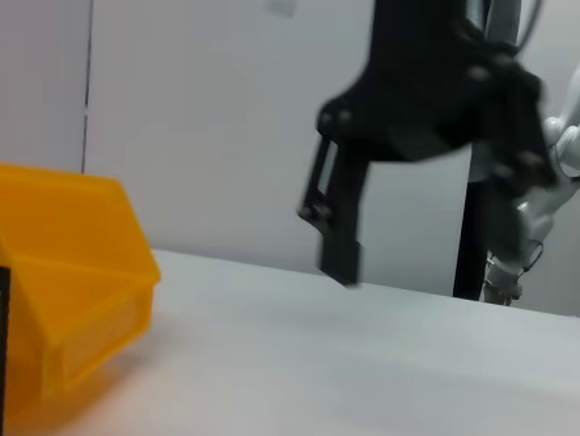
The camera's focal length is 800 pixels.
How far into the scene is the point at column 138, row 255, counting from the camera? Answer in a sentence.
The point at column 138, row 255 appears at a camera distance of 52.3 centimetres.
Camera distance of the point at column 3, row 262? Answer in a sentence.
The camera sees the point at column 3, row 262 at a depth of 39.2 centimetres.
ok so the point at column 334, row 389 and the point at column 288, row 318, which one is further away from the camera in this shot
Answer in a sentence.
Of the point at column 334, row 389 and the point at column 288, row 318, the one farther from the camera is the point at column 288, row 318.
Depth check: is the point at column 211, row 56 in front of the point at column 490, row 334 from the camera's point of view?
no
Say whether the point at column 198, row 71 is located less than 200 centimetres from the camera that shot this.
yes
